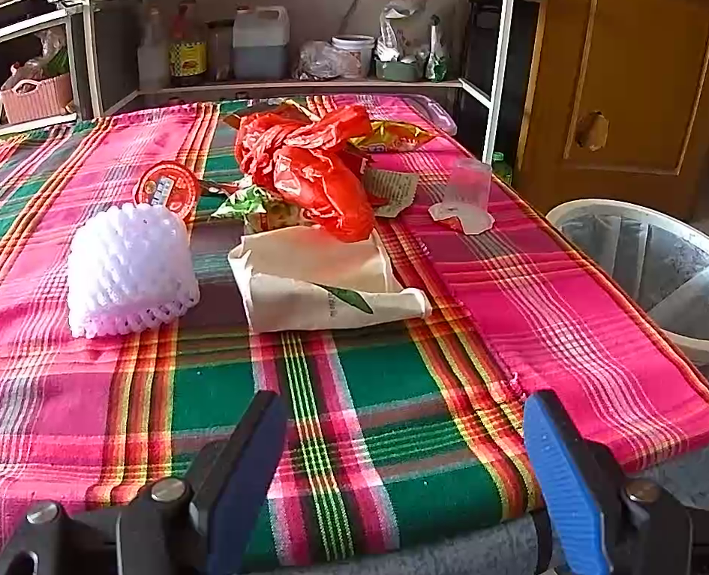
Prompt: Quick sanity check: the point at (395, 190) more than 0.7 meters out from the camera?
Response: no

